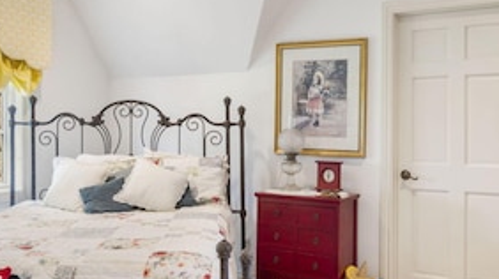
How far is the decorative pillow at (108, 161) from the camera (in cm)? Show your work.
Opposite edges: (76, 157), (135, 158)
True span ≈ 40.3 cm
Span in the image = sqrt((135 - 76)^2 + (158 - 157)^2) = 59 px
Focal length ≈ 510 px
Distance from the camera = focal length * true span / span in the image = 510 * 40.3 / 59 = 348.4 cm
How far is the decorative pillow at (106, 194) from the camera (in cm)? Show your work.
Opposite edges: (82, 208), (136, 208)
True span ≈ 32.7 cm
Span in the image = 136 - 82 = 54 px
Distance from the camera = focal length * true span / span in the image = 510 * 32.7 / 54 = 308.8 cm
